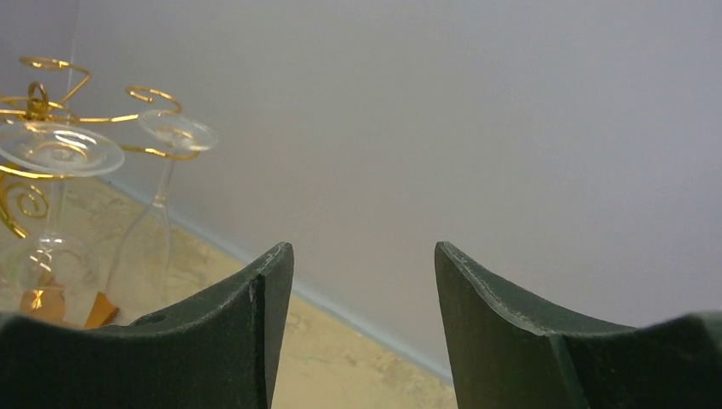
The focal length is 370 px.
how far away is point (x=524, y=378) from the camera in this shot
Around 2.5 inches
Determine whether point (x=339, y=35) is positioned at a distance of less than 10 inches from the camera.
No
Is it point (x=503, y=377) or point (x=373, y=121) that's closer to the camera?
Point (x=503, y=377)
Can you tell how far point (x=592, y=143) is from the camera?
Around 21.2 inches
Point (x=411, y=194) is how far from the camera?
Around 24.9 inches
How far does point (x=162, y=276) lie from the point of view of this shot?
Around 24.9 inches
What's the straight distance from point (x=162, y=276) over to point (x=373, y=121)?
Around 17.4 inches
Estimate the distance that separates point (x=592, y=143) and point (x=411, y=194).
Around 11.1 inches
